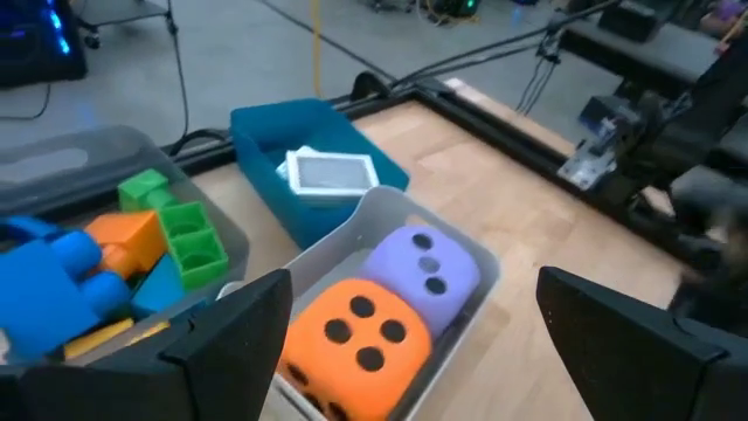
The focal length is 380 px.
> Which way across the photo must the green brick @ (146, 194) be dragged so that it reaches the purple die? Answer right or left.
right
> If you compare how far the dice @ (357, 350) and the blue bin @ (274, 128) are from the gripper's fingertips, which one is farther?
blue bin
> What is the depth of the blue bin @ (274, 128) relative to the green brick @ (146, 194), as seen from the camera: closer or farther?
farther
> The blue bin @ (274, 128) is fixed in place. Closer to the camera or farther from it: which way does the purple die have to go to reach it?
farther
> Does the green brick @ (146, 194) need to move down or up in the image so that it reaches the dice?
down
